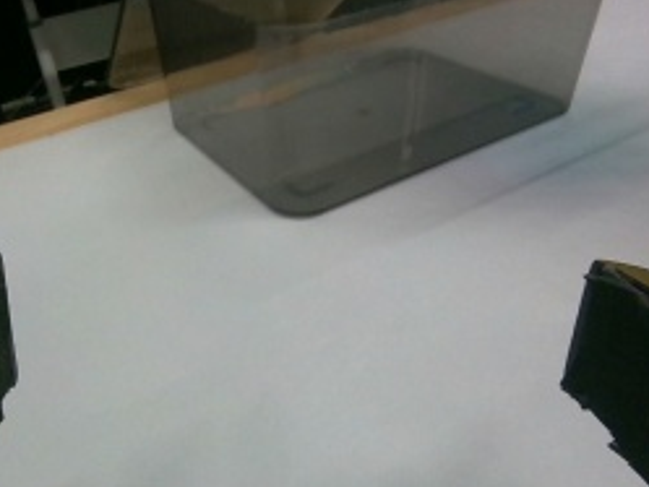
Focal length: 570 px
- Quick check: how far is the spot at (376, 89) from the spot at pixel (413, 298) in cm?
= 10.3
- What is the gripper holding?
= The gripper isn't holding anything; its jaws are open and empty.
- Estimate the distance from the camera to the spot at (376, 89). [cm]
= 28.2
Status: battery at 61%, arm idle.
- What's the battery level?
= 61%
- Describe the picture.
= A smoky, see-through plastic container sits on a white surface with a wooden edge behind it, seen between two dark gripper fingers.
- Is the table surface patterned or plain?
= The white surface looks mostly plain, with a faint line running across it at the right.
- the spot at pixel (155, 6) vs the spot at pixel (251, 319), which is further away
= spot at pixel (155, 6)
